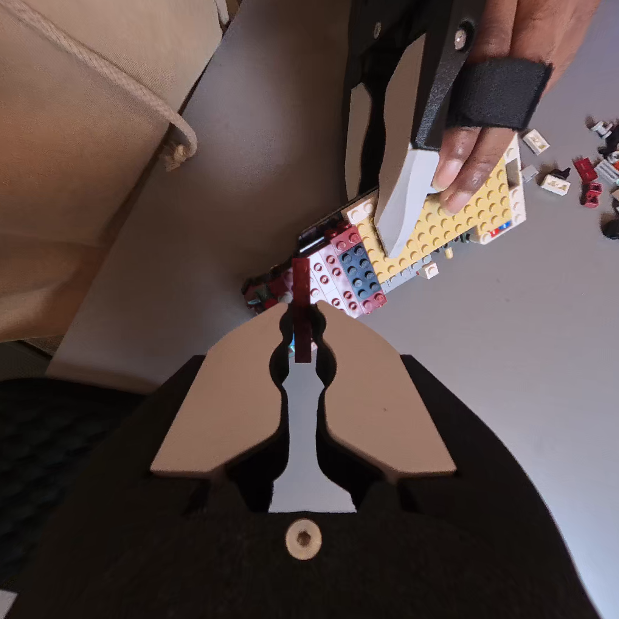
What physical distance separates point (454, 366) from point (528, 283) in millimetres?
77

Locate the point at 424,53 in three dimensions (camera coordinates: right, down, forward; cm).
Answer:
(4.6, -10.2, 13.0)

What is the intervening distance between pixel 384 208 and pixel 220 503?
0.146 metres

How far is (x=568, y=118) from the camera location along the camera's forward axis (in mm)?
228

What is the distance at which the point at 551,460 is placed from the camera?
19.8 cm

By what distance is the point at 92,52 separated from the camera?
0.514ft

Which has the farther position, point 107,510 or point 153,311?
point 153,311

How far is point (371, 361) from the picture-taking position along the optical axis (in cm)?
9.3

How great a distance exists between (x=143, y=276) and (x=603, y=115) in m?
0.346

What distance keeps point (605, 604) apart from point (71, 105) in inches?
16.89

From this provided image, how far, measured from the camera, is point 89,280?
22.8 centimetres

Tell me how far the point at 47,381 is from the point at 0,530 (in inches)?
3.59

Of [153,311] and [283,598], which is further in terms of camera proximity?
[153,311]

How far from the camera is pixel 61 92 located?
15.8 cm

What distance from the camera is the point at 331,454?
0.069m

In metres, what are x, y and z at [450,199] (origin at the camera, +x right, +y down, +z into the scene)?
(0.074, -0.057, 0.165)

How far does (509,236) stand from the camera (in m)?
0.218

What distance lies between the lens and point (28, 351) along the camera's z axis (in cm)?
29.0

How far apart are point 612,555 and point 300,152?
33.9 cm

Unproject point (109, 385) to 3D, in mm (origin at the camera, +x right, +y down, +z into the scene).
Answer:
(-140, 55, 208)
